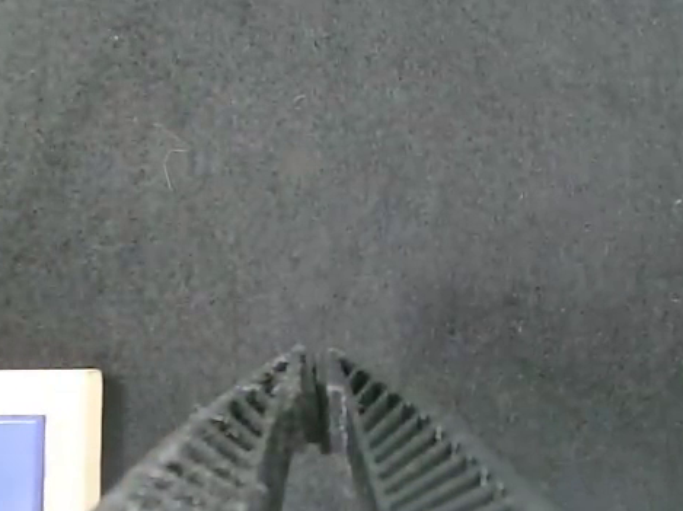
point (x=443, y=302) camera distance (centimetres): 16.0
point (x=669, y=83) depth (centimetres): 16.4
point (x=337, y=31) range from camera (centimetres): 17.2
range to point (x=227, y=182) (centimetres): 16.8
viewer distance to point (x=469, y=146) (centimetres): 16.5
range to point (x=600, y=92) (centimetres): 16.5
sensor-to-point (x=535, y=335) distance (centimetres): 15.8
